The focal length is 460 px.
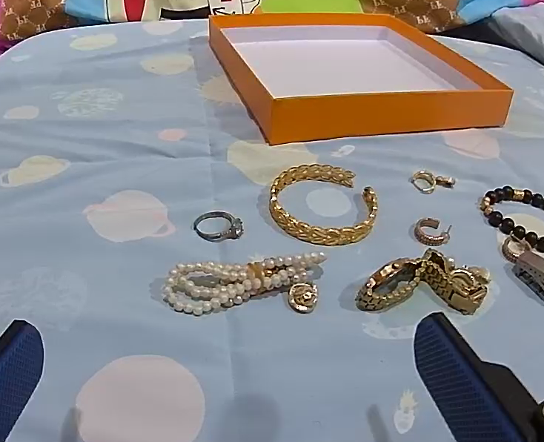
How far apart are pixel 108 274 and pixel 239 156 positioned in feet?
0.37

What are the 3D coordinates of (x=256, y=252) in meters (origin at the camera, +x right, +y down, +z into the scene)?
(-0.007, 0.015, 0.215)

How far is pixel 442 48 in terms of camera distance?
15.41 inches

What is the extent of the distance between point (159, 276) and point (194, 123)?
0.14m

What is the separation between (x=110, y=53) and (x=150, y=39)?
0.06 metres

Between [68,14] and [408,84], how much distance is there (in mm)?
435

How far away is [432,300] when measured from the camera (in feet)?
0.65

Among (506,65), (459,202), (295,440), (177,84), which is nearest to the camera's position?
(295,440)

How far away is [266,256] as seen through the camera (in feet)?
0.70

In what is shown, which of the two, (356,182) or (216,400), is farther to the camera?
(356,182)

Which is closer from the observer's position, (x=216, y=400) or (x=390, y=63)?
(x=216, y=400)

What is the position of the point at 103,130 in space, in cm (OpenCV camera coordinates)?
(-11.4, -6.1, 29.1)

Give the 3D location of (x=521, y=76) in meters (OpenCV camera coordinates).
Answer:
(0.282, -0.152, 0.435)

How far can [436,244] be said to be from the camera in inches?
8.78

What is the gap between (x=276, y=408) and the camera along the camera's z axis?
154 mm

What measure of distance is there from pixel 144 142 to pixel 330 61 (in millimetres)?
211

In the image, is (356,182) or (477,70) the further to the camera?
(477,70)

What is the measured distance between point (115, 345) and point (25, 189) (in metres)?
0.12

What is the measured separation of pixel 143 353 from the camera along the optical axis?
16.7 centimetres

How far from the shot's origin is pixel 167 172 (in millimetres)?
258

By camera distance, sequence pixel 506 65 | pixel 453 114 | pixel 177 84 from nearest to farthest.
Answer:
pixel 453 114 → pixel 177 84 → pixel 506 65

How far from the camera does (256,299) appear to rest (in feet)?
0.63

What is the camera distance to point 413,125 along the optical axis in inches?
12.04
